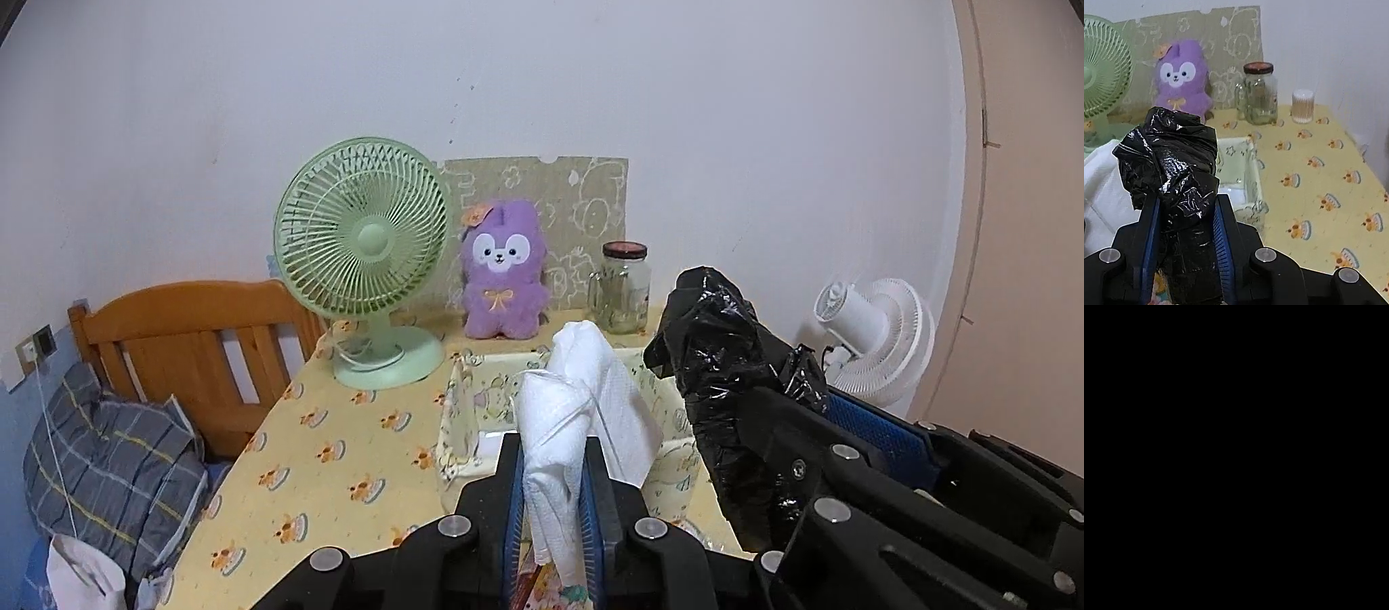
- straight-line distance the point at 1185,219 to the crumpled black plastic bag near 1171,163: 2.6cm
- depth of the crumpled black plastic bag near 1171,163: 11.7cm
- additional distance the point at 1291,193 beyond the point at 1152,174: 33.3cm
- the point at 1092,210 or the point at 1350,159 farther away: the point at 1350,159
